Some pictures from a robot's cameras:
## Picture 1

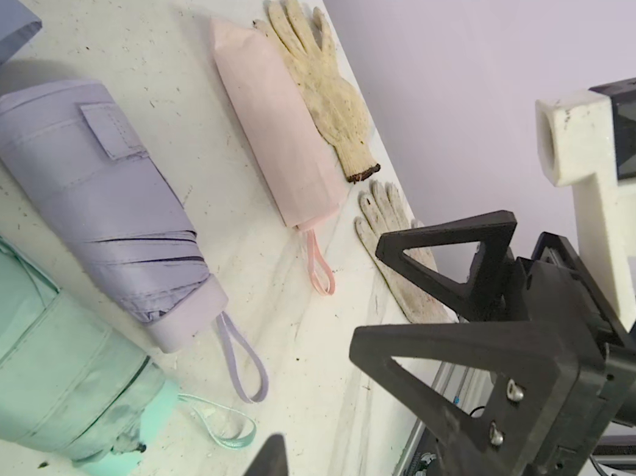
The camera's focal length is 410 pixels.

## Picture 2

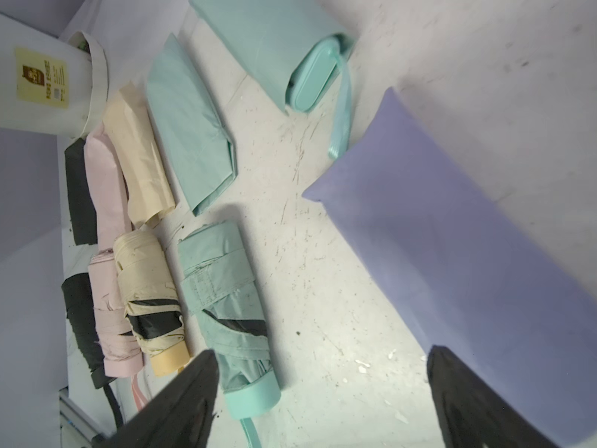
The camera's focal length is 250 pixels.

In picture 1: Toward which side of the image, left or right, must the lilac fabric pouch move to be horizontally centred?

Right

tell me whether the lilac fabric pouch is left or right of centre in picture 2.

Right

